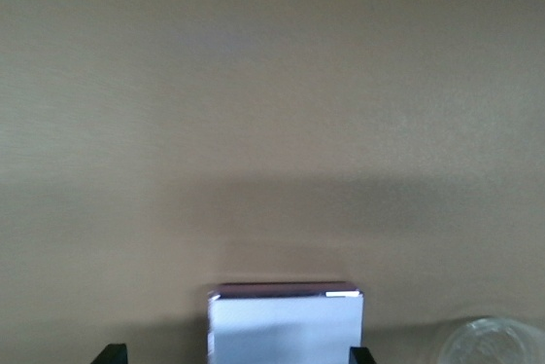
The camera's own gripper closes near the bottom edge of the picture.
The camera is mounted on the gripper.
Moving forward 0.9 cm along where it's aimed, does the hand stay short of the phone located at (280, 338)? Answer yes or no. yes
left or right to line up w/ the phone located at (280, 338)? right
